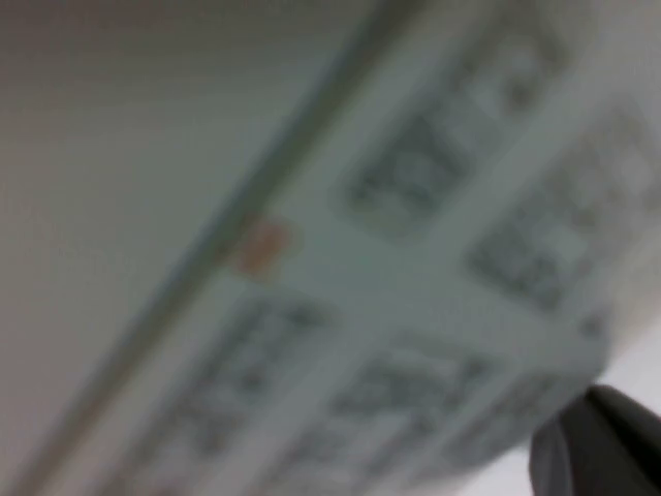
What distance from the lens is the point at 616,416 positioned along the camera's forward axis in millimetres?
100

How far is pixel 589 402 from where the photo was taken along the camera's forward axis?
0.105 m

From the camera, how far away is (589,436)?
3.71 inches

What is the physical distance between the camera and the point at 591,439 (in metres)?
0.093
